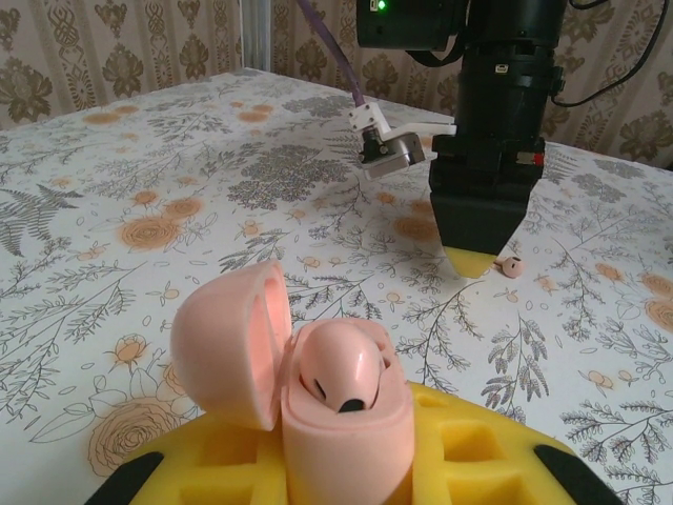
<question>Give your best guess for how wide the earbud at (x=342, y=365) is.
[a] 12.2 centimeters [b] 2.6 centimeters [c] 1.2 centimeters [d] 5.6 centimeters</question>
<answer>c</answer>
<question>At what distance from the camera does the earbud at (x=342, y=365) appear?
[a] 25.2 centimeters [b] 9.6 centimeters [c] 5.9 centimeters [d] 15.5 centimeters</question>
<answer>c</answer>
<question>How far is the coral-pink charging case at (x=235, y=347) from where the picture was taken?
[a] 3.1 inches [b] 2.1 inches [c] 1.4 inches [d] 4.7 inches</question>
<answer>b</answer>
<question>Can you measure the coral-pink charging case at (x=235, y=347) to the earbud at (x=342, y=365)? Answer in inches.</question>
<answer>0.6 inches.</answer>
